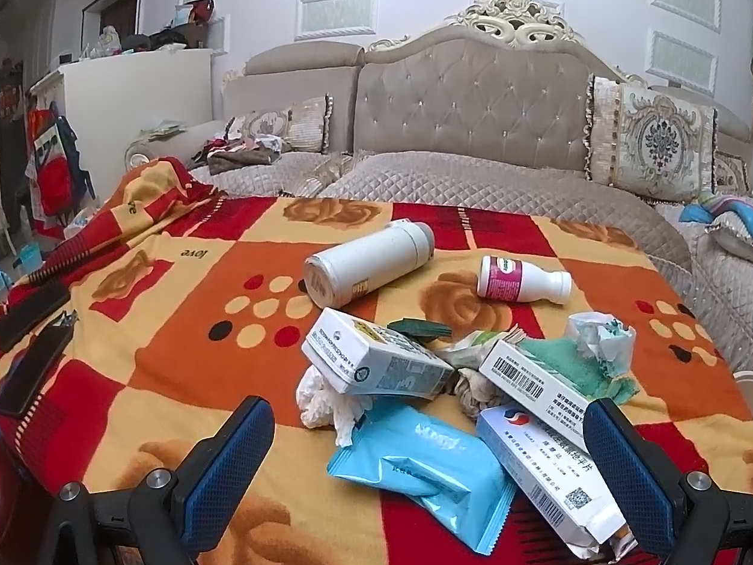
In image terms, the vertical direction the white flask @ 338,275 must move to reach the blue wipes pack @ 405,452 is down.
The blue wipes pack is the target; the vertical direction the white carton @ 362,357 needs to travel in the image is down.
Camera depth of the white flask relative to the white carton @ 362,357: farther.
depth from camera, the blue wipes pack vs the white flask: closer
